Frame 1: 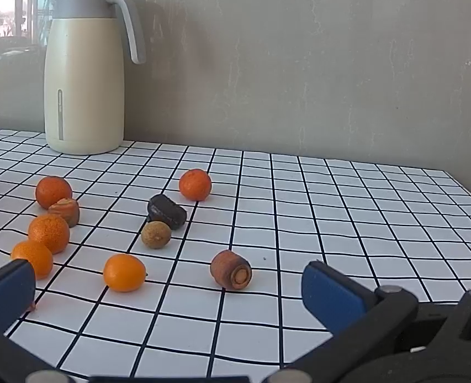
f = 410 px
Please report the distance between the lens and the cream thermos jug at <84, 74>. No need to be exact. Roughly 57 cm
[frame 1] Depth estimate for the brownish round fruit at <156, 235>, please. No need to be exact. Roughly 38 cm
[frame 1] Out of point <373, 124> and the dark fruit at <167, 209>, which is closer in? The dark fruit at <167, 209>
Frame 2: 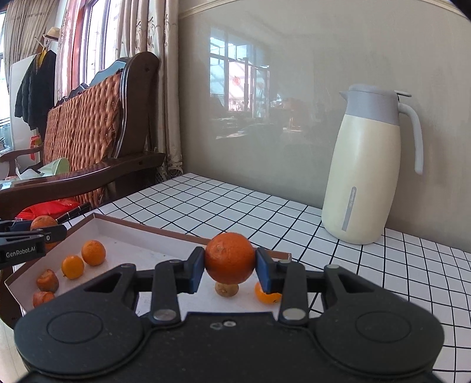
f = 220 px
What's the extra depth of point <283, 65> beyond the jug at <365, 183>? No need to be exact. Roughly 14 cm
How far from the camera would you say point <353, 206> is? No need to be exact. Roughly 32 cm
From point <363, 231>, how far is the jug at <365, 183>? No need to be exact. Roughly 9 cm
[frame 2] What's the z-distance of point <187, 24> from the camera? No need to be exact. Roughly 54 cm
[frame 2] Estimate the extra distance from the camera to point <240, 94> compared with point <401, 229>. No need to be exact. Roughly 15 cm
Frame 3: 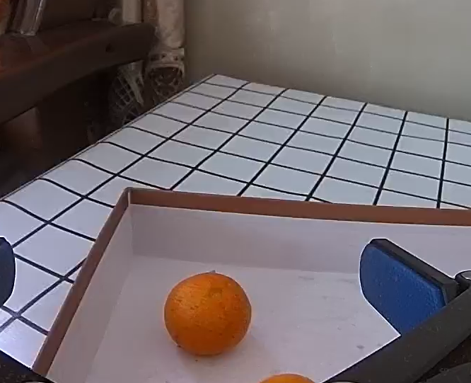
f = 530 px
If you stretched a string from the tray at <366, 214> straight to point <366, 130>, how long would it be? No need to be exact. Roughly 24 cm
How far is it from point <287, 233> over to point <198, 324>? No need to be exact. Roughly 8 cm
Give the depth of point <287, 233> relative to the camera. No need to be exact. Roughly 29 cm
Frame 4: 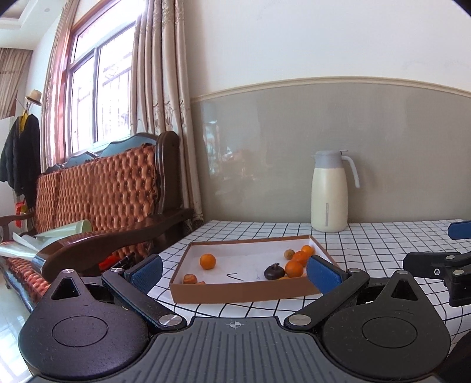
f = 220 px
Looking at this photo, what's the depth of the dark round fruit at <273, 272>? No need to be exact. Roughly 45 cm
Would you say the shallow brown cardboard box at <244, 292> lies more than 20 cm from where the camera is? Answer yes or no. Yes
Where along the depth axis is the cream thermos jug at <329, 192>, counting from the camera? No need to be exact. Roughly 67 cm
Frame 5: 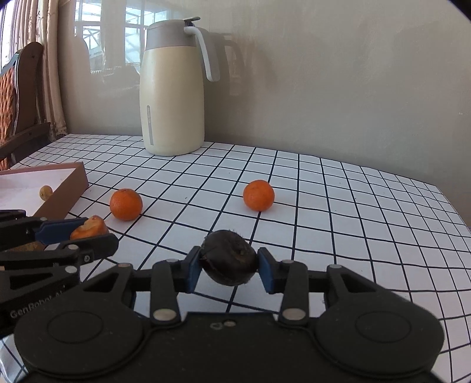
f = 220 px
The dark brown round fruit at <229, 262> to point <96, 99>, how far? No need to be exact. Roughly 70 cm
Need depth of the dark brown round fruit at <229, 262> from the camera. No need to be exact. Roughly 12 cm
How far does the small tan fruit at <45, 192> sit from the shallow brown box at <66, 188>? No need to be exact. Roughly 6 cm
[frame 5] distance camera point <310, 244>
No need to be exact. Roughly 23 cm
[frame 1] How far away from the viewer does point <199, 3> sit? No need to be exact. Roughly 65 cm
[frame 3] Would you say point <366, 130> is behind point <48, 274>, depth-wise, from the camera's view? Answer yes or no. Yes
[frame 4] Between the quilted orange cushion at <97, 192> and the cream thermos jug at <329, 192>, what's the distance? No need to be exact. Roughly 106 cm
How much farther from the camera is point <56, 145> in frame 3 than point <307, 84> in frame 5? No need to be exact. 14 cm
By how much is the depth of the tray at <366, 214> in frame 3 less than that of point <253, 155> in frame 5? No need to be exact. 14 cm
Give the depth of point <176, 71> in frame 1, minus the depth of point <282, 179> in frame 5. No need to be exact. 35 cm
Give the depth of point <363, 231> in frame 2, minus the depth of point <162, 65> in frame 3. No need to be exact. -33 cm
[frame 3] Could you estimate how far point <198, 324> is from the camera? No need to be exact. Roughly 23 cm
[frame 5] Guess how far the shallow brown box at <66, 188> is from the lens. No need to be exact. Roughly 26 cm
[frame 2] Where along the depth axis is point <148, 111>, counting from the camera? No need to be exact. Roughly 62 cm
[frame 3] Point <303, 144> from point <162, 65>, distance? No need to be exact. Roughly 27 cm
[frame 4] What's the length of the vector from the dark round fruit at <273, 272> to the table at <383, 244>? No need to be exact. Roughly 37 cm
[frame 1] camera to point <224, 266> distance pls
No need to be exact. Roughly 33 cm
